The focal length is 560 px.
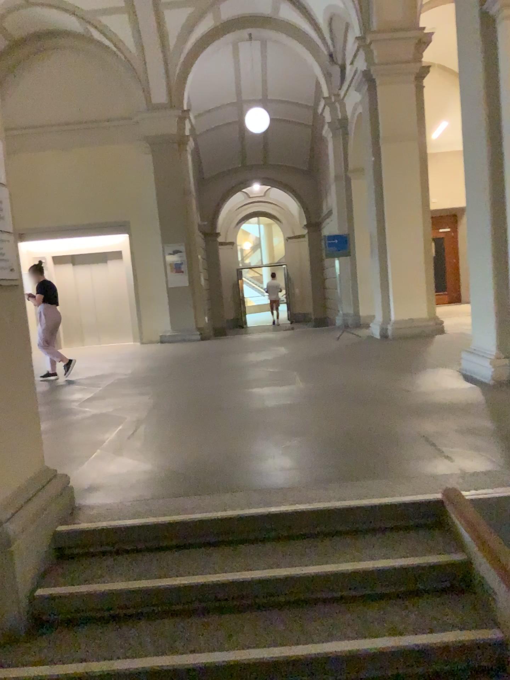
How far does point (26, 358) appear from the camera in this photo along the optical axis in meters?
2.71

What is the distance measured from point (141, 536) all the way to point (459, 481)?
5.14ft

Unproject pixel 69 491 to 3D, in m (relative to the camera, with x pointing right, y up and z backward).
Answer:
(-0.95, -0.78, -2.86)

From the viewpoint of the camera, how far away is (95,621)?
2.32 metres

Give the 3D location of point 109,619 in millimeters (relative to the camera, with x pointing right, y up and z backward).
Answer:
(-606, -1158, -2328)

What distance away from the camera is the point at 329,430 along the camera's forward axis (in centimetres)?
395

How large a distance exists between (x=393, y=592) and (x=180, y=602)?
34.7 inches

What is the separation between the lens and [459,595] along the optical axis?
2.27 m

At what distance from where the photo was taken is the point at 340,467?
3.17 meters

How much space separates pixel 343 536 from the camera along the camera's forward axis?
2.58 m

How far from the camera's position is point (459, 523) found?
7.56ft

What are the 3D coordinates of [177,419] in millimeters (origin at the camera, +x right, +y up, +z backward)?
(-631, -660, -4566)

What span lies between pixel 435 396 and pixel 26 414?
10.7 ft

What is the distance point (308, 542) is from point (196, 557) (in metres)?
0.51

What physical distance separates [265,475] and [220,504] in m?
0.43

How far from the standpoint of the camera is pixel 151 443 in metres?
3.94

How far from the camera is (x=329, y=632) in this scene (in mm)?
2131
